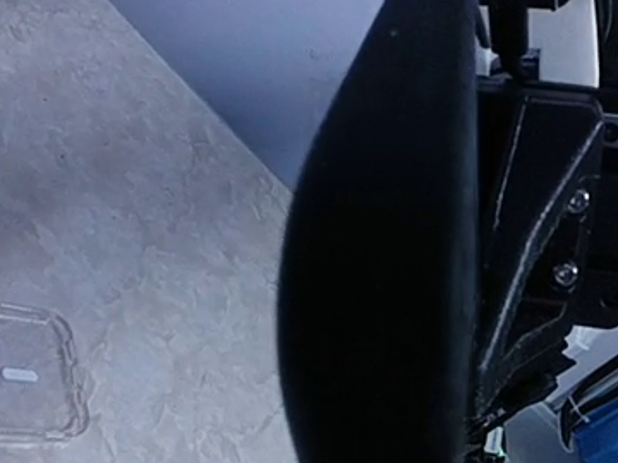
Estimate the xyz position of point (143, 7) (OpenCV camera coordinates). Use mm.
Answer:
(-211, -272, 701)

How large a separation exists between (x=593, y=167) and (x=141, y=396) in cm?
29.7

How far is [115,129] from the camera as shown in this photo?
496 mm

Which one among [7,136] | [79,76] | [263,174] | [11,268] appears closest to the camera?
[11,268]

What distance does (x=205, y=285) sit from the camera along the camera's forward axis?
46.2cm

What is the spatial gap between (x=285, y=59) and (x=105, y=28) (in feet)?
0.695

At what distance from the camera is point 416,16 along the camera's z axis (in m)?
0.069

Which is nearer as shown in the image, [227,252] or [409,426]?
[409,426]

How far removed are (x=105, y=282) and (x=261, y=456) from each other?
0.154 m

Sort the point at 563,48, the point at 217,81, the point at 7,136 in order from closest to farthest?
the point at 563,48 < the point at 7,136 < the point at 217,81

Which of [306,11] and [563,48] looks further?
[306,11]

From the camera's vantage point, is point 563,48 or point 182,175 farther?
point 182,175

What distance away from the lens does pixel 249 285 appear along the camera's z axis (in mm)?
503

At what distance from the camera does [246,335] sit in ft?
1.504

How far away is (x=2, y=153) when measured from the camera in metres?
0.382

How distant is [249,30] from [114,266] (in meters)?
0.383

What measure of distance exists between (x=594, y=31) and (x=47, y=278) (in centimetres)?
32.6

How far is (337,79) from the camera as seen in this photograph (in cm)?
68.2

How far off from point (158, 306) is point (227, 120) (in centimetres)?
37.1

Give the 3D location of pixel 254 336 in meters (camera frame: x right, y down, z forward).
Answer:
(-0.042, 0.081, 0.464)

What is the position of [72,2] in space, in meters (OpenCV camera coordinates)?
(-0.250, -0.229, 0.566)

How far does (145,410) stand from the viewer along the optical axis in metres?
0.347

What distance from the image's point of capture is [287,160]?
2.411ft
